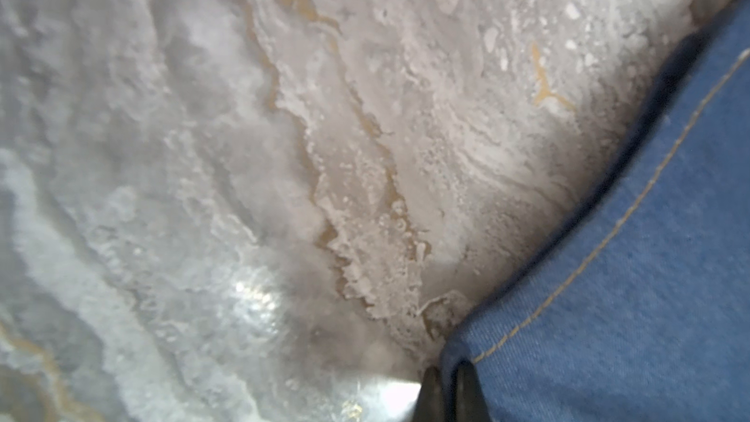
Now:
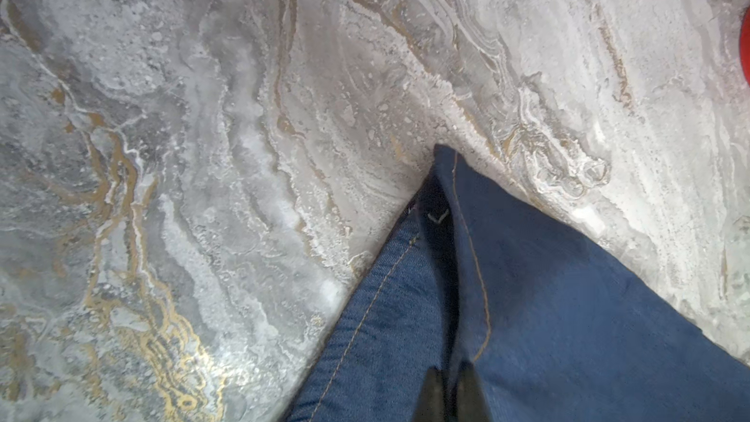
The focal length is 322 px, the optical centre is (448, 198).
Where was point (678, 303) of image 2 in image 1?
out of view
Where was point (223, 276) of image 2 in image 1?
[164, 333]
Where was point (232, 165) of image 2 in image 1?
[167, 88]
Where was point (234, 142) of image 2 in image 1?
[170, 30]
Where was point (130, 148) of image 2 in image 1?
out of view
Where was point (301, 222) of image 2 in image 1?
[329, 228]
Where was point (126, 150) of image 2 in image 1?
out of view
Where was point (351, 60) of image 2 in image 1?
out of view
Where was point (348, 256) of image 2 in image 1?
[421, 299]
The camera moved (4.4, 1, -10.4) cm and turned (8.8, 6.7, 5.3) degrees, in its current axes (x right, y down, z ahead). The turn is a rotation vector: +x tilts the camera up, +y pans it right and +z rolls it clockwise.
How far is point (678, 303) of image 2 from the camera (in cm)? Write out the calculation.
In image 1: out of view, so can't triangulate
Depth ≈ 30.2 cm
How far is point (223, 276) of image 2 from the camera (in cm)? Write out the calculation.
In image 1: (164, 333)
Lens distortion: small, but non-square pixels can throw off triangulation
Depth ≈ 16.8 cm
